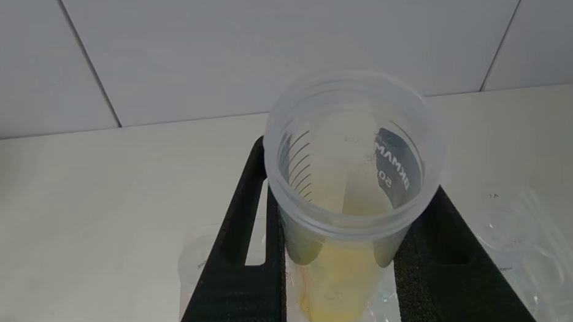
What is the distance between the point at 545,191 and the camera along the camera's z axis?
365 millimetres

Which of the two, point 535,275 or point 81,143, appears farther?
point 81,143

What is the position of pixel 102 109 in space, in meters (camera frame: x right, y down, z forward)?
(-0.185, -0.052, 0.403)

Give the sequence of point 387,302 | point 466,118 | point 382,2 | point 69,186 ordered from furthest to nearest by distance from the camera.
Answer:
point 466,118
point 69,186
point 382,2
point 387,302

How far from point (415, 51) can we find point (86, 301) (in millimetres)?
366

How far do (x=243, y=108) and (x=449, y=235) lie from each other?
357 mm

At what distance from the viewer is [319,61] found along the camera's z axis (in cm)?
38.6

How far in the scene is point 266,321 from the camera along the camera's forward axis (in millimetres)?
68

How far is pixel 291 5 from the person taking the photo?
0.34 meters

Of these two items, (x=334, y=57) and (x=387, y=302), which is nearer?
(x=387, y=302)

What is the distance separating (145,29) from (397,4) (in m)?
0.22

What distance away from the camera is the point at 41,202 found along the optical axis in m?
0.37

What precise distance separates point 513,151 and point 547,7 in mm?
142

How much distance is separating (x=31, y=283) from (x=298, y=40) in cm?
30.3

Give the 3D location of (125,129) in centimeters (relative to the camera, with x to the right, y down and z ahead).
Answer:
(-17.1, -3.4, 42.6)

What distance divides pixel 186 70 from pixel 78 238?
17.8 centimetres

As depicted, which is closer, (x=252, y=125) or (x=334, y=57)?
(x=334, y=57)

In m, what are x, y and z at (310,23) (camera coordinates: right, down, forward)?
(0.021, -0.123, 0.351)

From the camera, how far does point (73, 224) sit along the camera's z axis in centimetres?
35.8

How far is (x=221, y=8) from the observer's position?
0.33 meters

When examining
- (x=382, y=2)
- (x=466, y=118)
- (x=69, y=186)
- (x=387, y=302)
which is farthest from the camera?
(x=466, y=118)

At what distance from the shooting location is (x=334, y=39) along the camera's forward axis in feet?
1.20

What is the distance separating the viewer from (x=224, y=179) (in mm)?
384
